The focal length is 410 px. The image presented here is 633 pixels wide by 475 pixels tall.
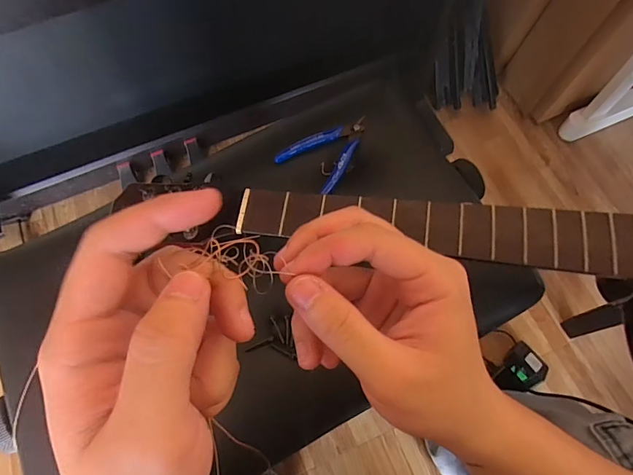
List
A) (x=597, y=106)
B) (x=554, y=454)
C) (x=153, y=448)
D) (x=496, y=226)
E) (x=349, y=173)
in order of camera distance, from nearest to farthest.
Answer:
(x=153, y=448), (x=554, y=454), (x=496, y=226), (x=349, y=173), (x=597, y=106)

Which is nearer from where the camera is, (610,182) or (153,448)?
(153,448)

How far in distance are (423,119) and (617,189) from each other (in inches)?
20.14

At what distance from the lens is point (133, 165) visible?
40.26 inches

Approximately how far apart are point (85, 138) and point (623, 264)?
47.43 inches

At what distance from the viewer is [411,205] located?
357 mm

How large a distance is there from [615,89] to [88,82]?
4.125ft

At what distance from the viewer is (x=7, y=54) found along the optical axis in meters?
0.86

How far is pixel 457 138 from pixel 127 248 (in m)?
1.07

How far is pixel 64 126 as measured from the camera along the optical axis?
1046 millimetres

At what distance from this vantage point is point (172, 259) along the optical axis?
17.3 centimetres

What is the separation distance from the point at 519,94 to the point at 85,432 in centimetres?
121.6

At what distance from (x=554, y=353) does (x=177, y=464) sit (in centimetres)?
93.1

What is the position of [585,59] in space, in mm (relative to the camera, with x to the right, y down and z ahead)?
(611, -405, 928)

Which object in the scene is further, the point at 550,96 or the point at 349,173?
the point at 550,96

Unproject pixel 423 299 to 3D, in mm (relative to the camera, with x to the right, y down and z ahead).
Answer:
(51, 30, 194)

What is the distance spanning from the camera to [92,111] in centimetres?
107.0

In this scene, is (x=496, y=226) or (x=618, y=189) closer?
(x=496, y=226)

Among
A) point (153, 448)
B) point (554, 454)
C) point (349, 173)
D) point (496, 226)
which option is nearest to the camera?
point (153, 448)

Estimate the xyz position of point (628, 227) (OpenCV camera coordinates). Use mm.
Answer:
(247, -8, 324)

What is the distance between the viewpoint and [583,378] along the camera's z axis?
84.2 centimetres

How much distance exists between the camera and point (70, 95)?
1008 millimetres

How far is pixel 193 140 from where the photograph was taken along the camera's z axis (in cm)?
102.6
